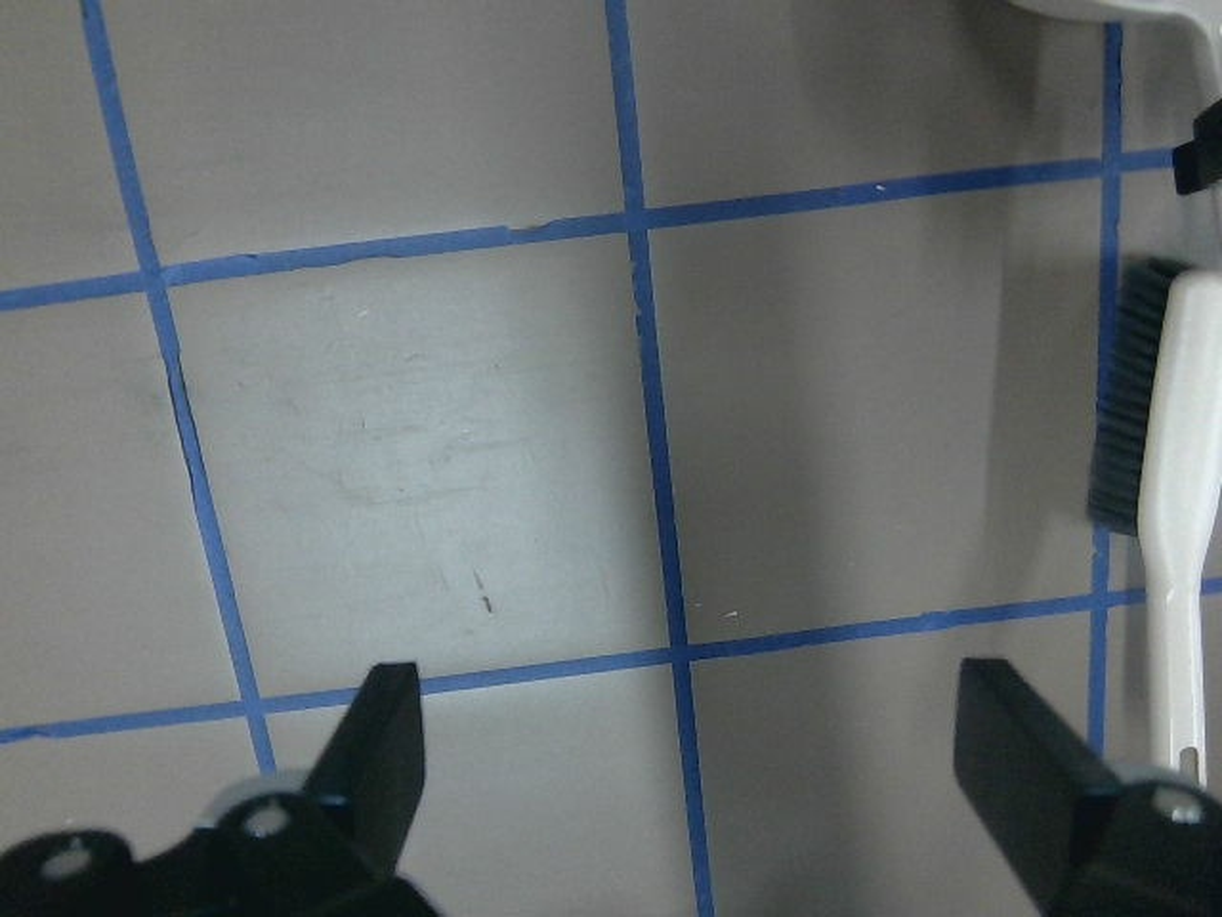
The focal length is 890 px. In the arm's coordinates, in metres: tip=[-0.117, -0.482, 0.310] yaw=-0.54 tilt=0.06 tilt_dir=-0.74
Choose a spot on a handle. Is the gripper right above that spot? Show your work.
Handle: pixel (1180, 469)
Spot straight below the gripper: (627, 401)
Error right in the image ≈ 0.264 m
Error up in the image ≈ -0.032 m
Image right, in the arm's axes = (cos(yaw), sin(yaw)) = (cos(-0.54), sin(-0.54)) = (0.858, -0.514)
Image up, in the arm's axes = (-sin(yaw), cos(yaw)) = (0.514, 0.858)
Move = error right * image right + error up * image up = 0.264 * (0.858, -0.514) + (-0.032) * (0.514, 0.858) = (0.210, -0.163) m
New position = tip + move = (-0.117, -0.482) + (0.210, -0.163) = (0.093, -0.645) m
Distance to move = sqrt(0.210^2 + (-0.163)^2) = 0.266 m
Lined up (within 0.02 m)? 0.266 >= 0.02, so no
